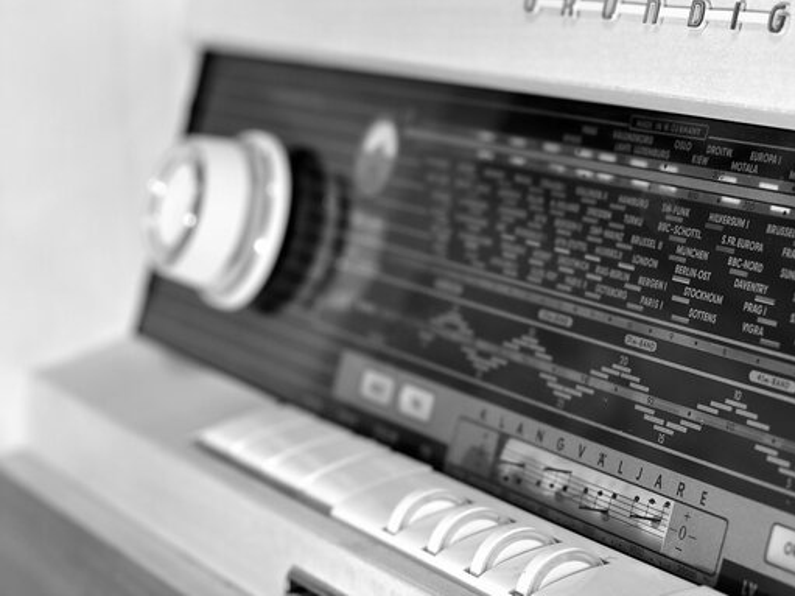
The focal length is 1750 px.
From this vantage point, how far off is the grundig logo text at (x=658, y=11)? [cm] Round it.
43
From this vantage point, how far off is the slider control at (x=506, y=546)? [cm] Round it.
42
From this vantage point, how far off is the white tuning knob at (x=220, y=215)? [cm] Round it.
51
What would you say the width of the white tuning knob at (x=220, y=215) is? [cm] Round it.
5
